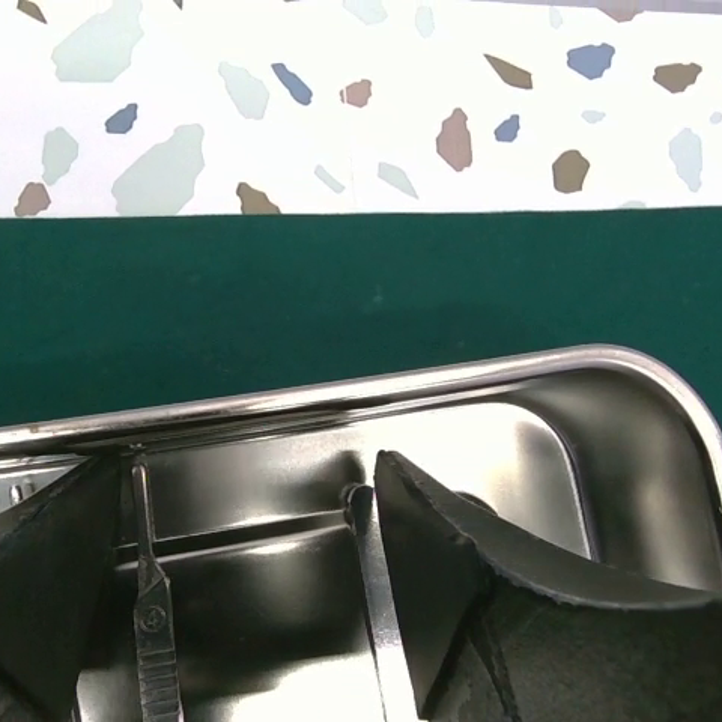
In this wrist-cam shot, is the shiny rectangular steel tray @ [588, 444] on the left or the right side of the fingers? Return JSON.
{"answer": "right"}
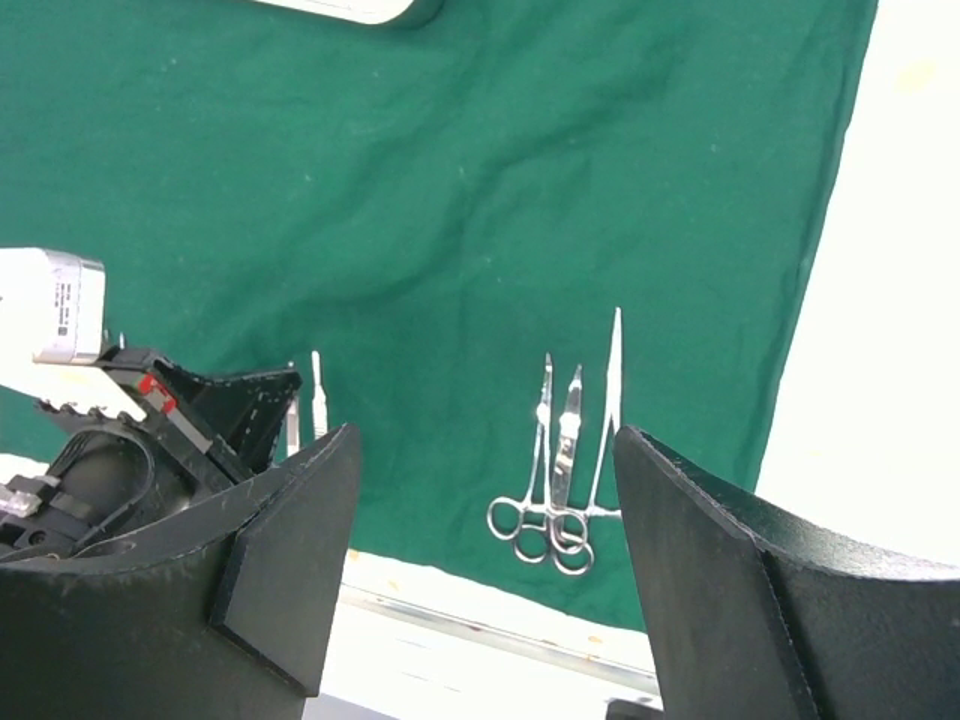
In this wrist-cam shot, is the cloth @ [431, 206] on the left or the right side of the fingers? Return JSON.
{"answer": "left"}
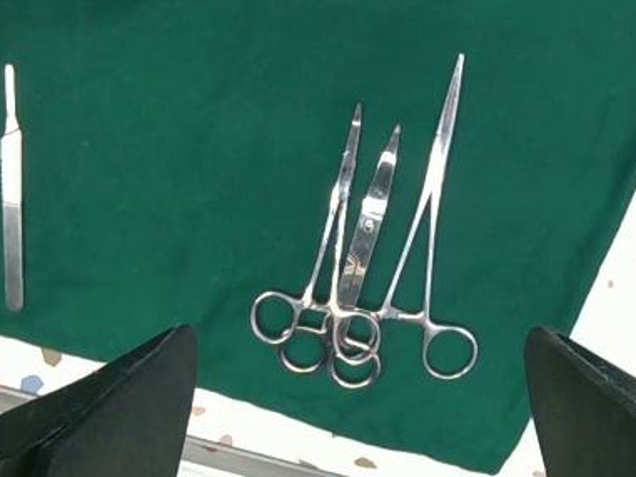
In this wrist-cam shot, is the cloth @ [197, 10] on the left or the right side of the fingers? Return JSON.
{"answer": "left"}
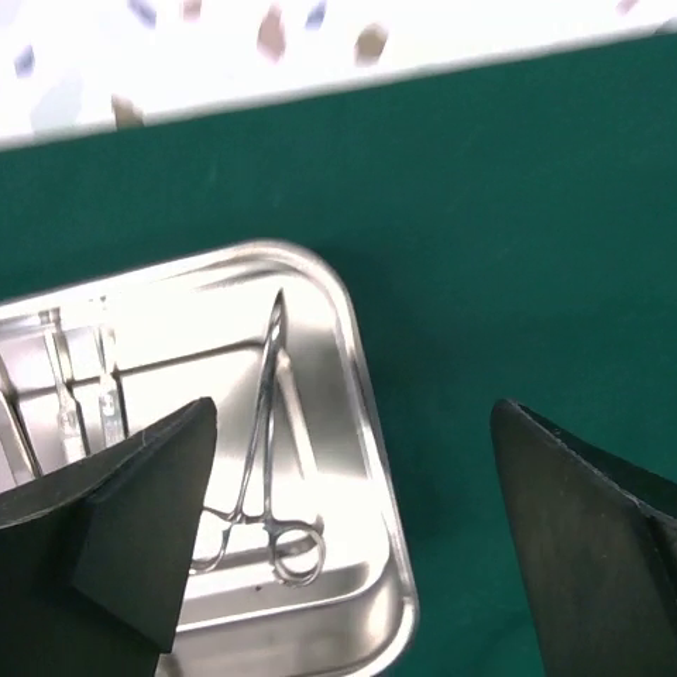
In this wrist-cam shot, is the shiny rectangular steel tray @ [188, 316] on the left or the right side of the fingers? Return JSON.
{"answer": "left"}
